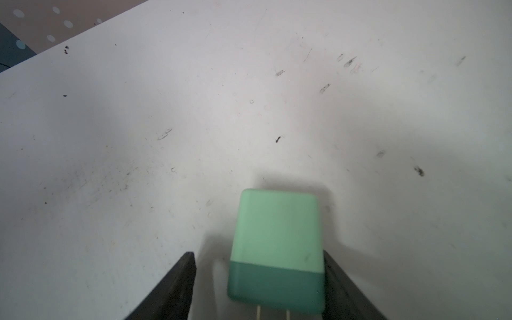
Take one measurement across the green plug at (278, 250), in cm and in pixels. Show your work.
True size ≈ 4.1 cm
Opposite edges: (232, 246), (323, 255)
Size in the image = √((323 − 232)² + (255 − 246)²) = 91 px
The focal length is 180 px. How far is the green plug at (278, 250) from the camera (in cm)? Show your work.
Distance = focal length × true size / size in the image = 180 × 4.1 / 91 = 8.1 cm
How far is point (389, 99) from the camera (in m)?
0.138
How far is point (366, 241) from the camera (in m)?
0.099
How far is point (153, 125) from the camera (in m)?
0.145
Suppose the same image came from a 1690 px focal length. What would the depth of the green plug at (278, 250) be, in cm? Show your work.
Distance = focal length × true size / size in the image = 1690 × 4.1 / 91 = 76.1 cm
